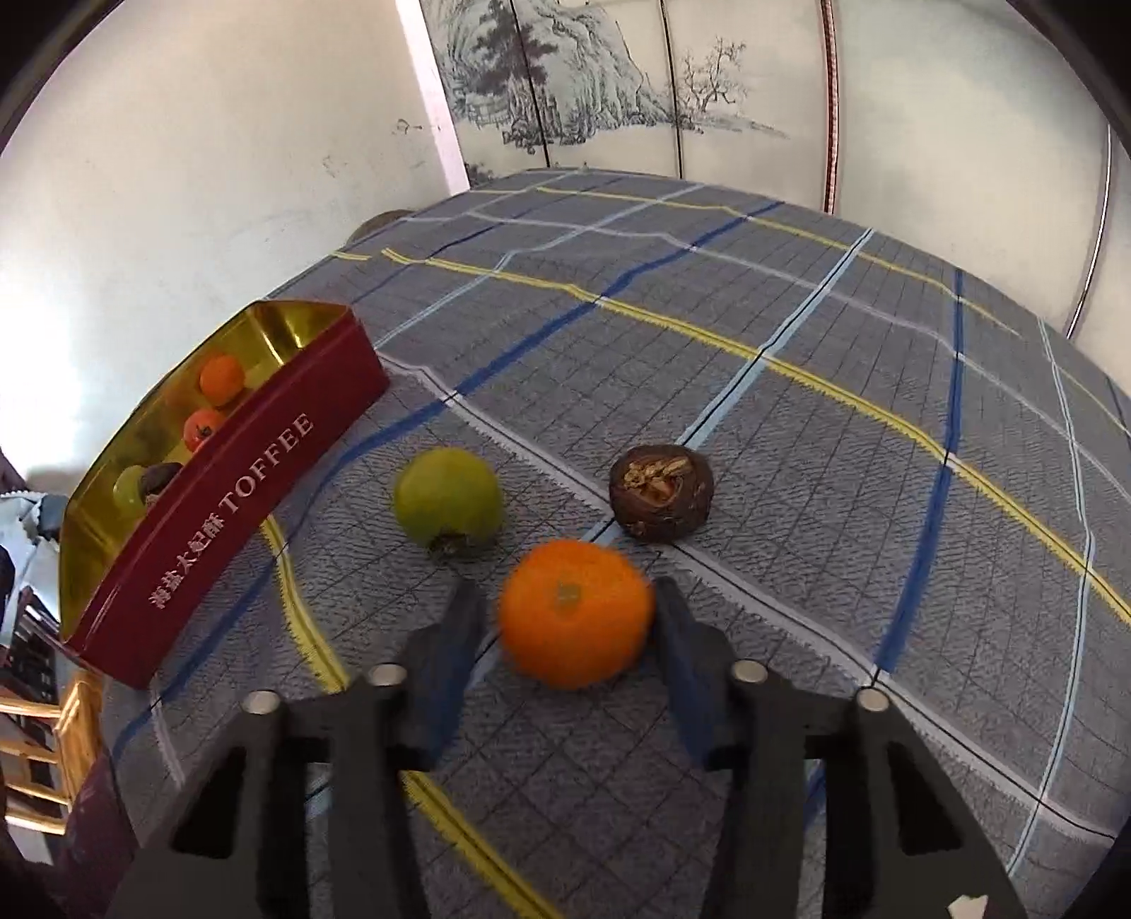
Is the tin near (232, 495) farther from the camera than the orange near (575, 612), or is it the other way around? The tin
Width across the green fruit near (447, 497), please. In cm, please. Roughly 3.7 centimetres
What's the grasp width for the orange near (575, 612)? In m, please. Roughly 0.038 metres
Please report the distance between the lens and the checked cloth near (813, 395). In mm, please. Roughly 169 millimetres
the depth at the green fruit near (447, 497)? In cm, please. Roughly 12.7 centimetres
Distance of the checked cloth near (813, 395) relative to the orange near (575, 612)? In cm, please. Roughly 14.8 centimetres
